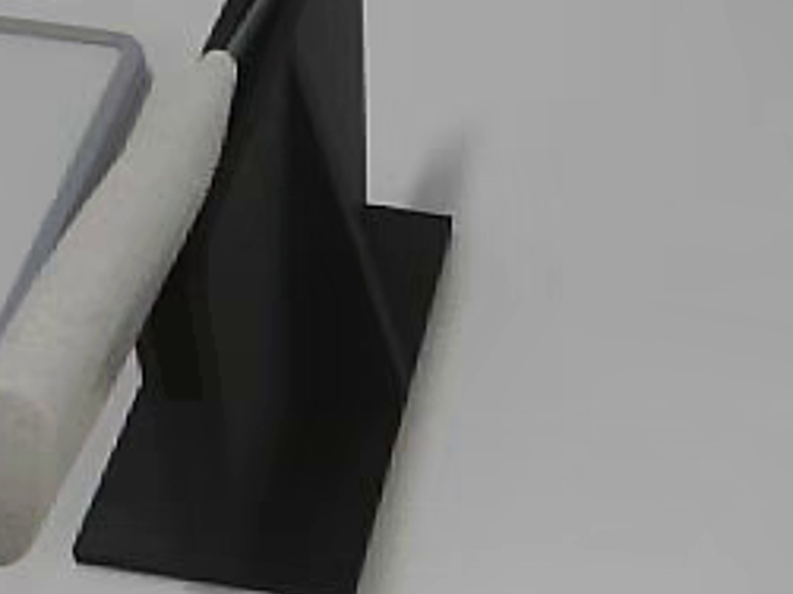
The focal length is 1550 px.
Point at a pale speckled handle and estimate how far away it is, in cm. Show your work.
Position in the image: (42, 387)
Edges: (40, 275), (141, 327)
Size in the image = √((141 - 40)² + (327 - 275)²) = 114 px
Real size ≈ 2.0 cm
Depth = focal length · real size / size in the image = 1550 · 2.0 / 114 = 27.2 cm
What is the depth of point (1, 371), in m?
0.263
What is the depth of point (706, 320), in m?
0.491
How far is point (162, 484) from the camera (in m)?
0.434
